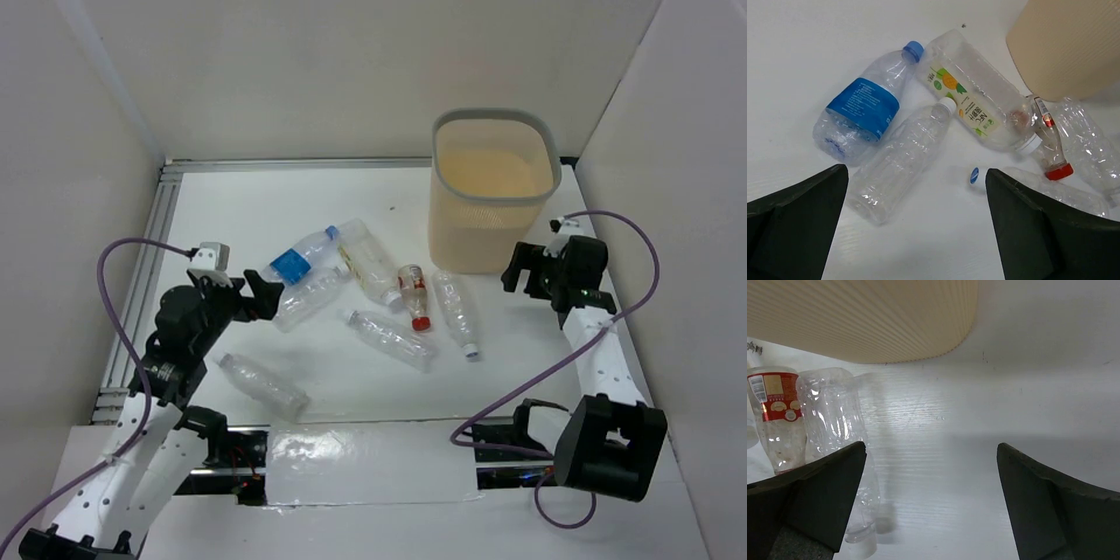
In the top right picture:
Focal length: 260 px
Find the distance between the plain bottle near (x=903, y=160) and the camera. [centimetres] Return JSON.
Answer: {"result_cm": 36.7}
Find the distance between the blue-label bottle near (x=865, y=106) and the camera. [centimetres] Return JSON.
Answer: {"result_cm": 33.4}
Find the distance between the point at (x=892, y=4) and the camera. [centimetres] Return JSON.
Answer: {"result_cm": 49.7}
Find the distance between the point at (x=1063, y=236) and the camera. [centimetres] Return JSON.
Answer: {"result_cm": 6.7}
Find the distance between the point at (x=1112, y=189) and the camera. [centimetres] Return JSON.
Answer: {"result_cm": 45.4}
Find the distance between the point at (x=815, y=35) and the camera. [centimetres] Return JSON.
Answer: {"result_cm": 40.6}
